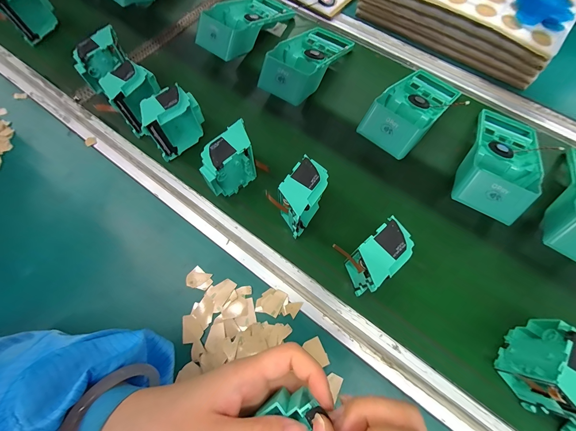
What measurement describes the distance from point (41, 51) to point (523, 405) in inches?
34.59

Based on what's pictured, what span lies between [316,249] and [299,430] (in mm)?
205

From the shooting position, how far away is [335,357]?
287 millimetres

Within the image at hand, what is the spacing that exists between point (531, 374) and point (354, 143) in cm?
32.7

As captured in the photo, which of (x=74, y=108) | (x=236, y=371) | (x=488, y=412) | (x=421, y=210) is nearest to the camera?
(x=236, y=371)

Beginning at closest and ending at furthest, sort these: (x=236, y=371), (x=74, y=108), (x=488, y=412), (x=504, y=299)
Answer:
(x=236, y=371)
(x=488, y=412)
(x=504, y=299)
(x=74, y=108)

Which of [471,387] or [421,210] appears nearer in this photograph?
[471,387]

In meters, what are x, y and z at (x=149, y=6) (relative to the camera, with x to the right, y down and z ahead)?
(-0.271, -0.409, 0.512)

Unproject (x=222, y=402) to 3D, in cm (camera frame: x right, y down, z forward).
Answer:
(-3.9, 11.2, 15.7)

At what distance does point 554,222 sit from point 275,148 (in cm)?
36.2

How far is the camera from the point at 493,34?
0.400 metres

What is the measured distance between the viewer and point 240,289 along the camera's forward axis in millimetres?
311

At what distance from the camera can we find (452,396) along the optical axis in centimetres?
27.1

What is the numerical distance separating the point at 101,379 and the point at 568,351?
14.77 inches

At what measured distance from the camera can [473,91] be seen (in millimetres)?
433

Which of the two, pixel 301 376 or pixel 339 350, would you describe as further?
pixel 339 350

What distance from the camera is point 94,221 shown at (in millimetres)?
375

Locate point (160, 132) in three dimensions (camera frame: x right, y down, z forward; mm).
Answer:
(-171, -111, 350)

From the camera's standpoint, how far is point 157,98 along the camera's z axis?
0.337 metres

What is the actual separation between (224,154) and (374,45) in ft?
1.237

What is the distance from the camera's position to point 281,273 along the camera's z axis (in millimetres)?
321

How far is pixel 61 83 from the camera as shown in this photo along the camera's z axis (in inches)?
17.83
